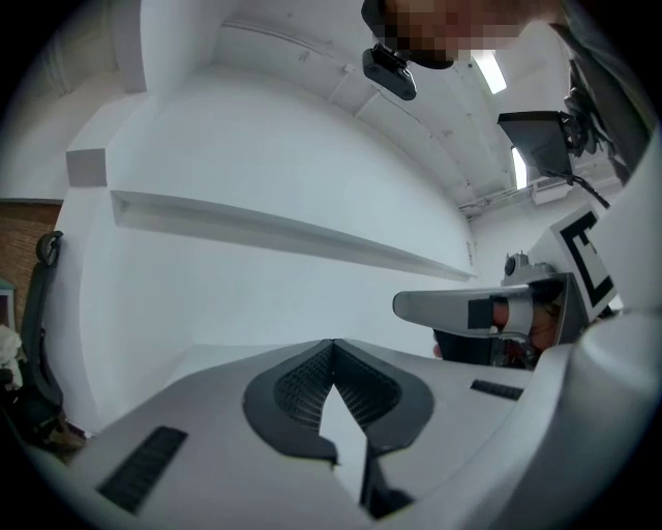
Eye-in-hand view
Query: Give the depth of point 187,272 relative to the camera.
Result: Roughly 0.72m.
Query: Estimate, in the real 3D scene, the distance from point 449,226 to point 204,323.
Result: Roughly 3.44m.
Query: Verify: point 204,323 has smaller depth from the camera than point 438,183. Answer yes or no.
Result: Yes.
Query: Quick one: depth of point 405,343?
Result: Roughly 1.54m.
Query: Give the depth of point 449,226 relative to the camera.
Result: Roughly 2.37m.
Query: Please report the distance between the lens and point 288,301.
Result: Roughly 1.00m.
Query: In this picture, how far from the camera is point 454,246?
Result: Roughly 2.34m.
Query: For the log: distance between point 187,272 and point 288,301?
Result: Roughly 0.65m.
